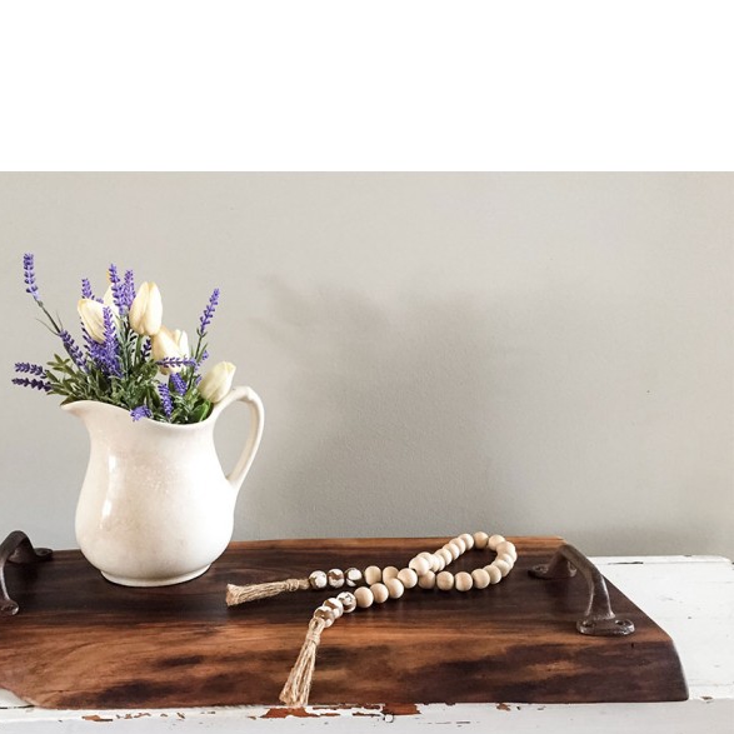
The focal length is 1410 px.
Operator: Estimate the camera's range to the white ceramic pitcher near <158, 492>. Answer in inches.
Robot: Its depth is about 58 in.
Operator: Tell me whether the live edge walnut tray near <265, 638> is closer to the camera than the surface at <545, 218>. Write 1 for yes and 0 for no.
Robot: 1
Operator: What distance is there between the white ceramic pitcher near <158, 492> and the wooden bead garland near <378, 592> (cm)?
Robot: About 25 cm apart.
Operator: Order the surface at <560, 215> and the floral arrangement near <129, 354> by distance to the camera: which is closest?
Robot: That's the floral arrangement near <129, 354>.
